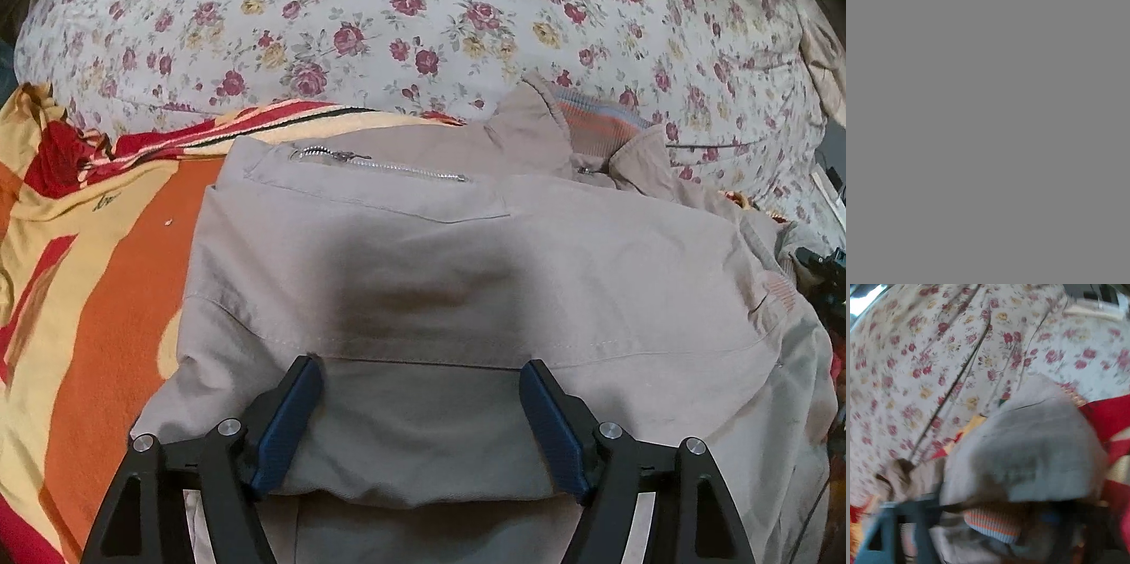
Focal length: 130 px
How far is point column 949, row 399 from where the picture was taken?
23.8 centimetres.

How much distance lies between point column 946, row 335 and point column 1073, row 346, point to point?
24.2 centimetres.

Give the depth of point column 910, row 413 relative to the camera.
24.2 centimetres.

